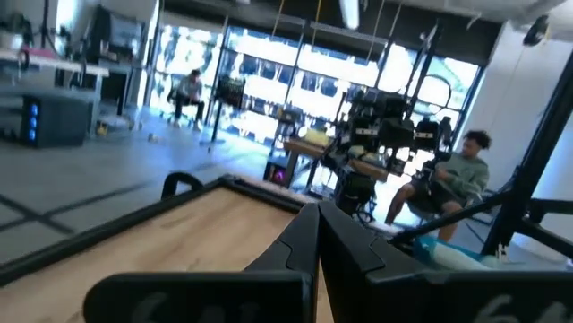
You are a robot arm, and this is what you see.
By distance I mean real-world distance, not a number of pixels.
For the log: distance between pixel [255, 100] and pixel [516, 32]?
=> 12.3 ft.
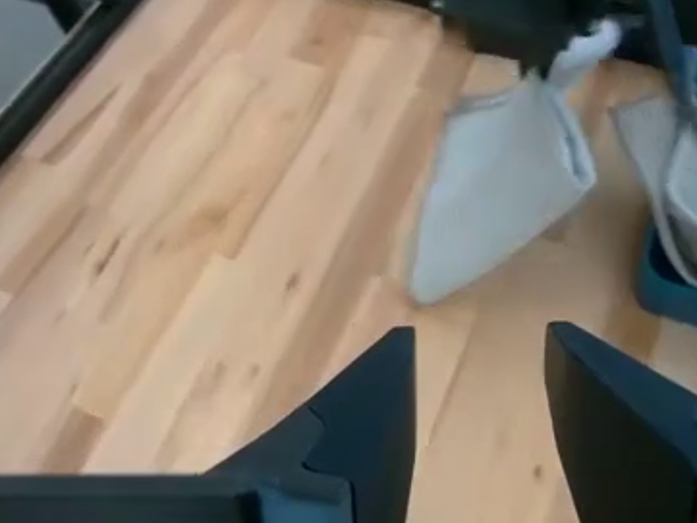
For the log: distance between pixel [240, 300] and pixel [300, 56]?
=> 0.9 ft.
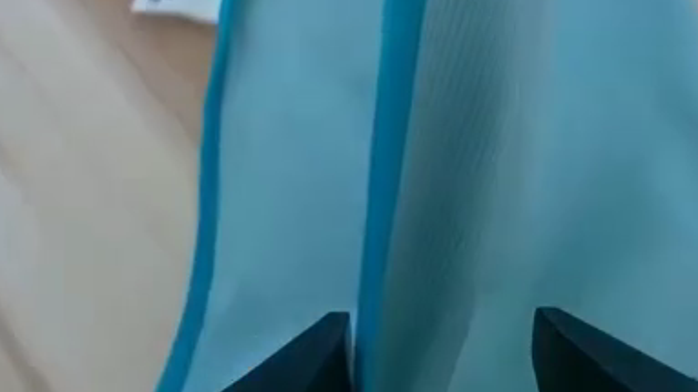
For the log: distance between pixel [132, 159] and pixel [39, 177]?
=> 0.1 ft.
